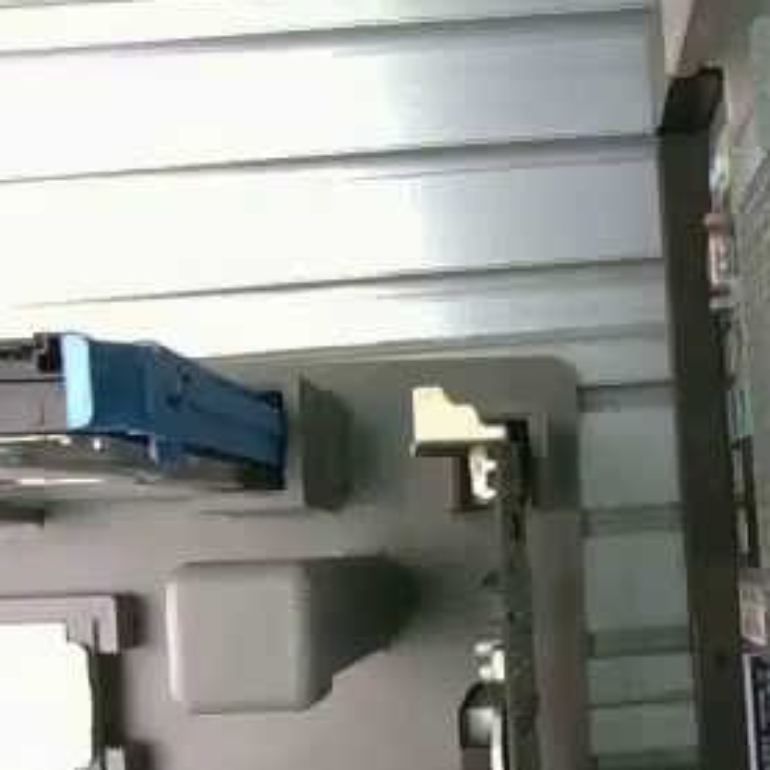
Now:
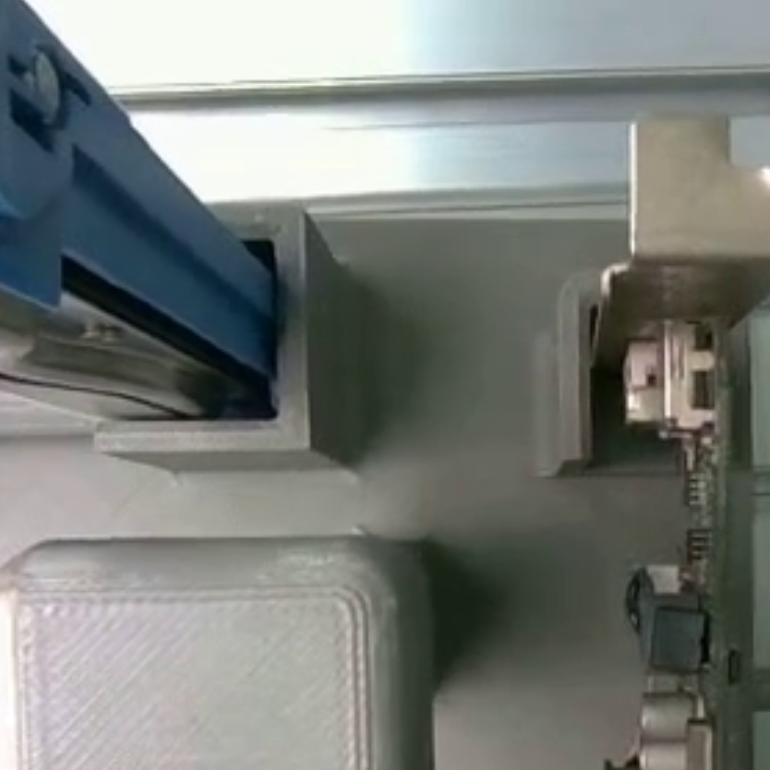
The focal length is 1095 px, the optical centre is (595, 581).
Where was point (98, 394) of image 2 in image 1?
[192, 484]
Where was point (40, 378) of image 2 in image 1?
[167, 482]
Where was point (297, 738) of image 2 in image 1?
[270, 628]
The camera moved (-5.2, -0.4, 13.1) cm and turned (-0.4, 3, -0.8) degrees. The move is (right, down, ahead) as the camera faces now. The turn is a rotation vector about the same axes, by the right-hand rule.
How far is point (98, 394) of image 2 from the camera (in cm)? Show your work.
Match in image 1: (192, 484)
Lens distortion: small
With the camera's turn undone = (192, 484) rotated by (0.4, -3, 0.8) degrees = (127, 468)
Parallax in y = 468 - 394 = 74 px
Pixels from centre = 468 - 581 = -113 px
Depth = (focal length * move down - pixels from centre * move ahead) / parallax = (1095 * (-0.4) - (-113) * 13.1) / 74 = (-438 - (-1480.3)) / 74 = 1042.3 / 74 = 14.1 cm
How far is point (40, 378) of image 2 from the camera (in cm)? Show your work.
Match in image 1: (167, 482)
Lens distortion: small
With the camera's turn undone = (167, 482) rotated by (0.4, -3, 0.8) degrees = (101, 465)
Parallax in y = 465 - 378 = 87 px
Pixels from centre = 465 - 581 = -116 px
Depth = (focal length * move down - pixels from centre * move ahead) / parallax = (1095 * (-0.4) - (-116) * 13.1) / 87 = (-438 - (-1519.6)) / 87 = 1081.6 / 87 = 12.4 cm
